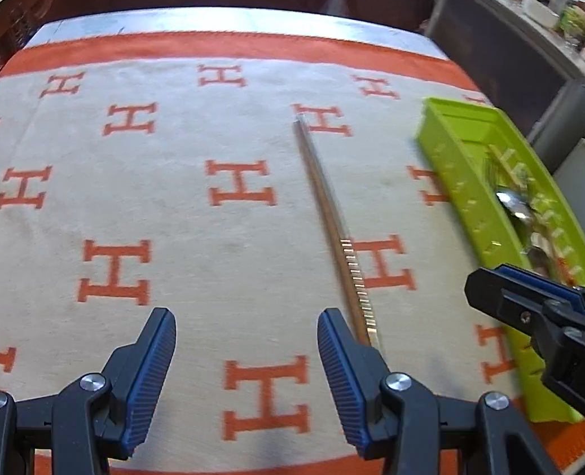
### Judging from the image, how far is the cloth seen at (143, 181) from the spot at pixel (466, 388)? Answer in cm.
27.0 cm

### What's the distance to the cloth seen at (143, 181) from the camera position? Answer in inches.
9.2 in

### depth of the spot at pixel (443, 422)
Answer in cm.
7.4 cm

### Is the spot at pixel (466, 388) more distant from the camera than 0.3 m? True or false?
False

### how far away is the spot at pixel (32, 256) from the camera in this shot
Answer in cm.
18.4 cm

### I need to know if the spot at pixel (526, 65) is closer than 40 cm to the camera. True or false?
False

